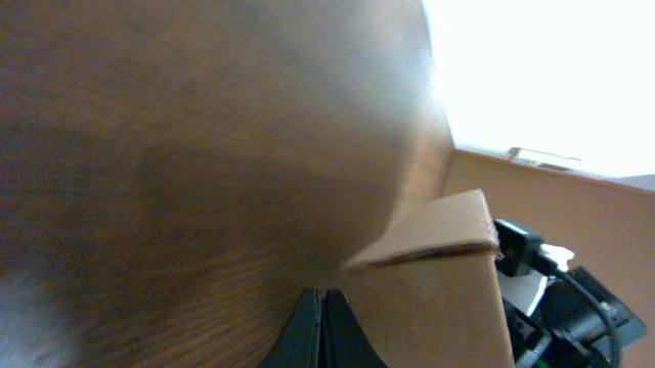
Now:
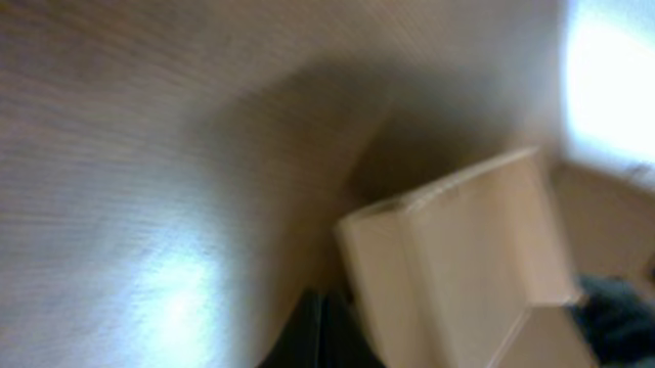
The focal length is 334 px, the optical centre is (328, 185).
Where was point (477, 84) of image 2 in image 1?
[341, 112]
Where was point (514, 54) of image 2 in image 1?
[384, 60]
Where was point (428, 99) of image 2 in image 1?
[251, 167]
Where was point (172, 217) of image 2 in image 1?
out of view
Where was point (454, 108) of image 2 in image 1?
[314, 157]
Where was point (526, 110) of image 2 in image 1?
[415, 119]
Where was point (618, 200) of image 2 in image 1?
[511, 176]
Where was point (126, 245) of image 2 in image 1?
out of view
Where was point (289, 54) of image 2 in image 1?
out of view
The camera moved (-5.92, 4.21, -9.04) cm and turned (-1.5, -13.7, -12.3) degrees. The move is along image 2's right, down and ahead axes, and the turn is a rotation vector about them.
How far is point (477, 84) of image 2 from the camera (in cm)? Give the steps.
Match in image 1: (341, 112)
Lens distortion: small
Without the rotation = (341, 112) rotated by (1.5, 13.7, 12.3) degrees = (440, 113)
Shift in x = 440 - 477 = -37 px
Pixels from centre = 440 - 328 = 112 px
Depth = (focal length × move right - pixels from centre × move ahead) / shift = (334 × (-5.92) - 112 × (-9.04)) / (-37) = (-1977.28 - (-1012.48)) / (-37) = -964.8 / (-37) = 26.1 cm
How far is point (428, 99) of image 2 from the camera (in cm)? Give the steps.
Match in image 1: (251, 167)
Lens distortion: small
Without the rotation = (251, 167) rotated by (1.5, 13.7, 12.3) degrees = (338, 152)
Shift in x = 338 - 428 = -90 px
Pixels from centre = 338 - 328 = 10 px
Depth = (focal length × move right - pixels from centre × move ahead) / shift = (334 × (-5.92) - 10 × (-9.04)) / (-90) = (-1977.28 - (-90.4)) / (-90) = -1886.88 / (-90) = 21.0 cm
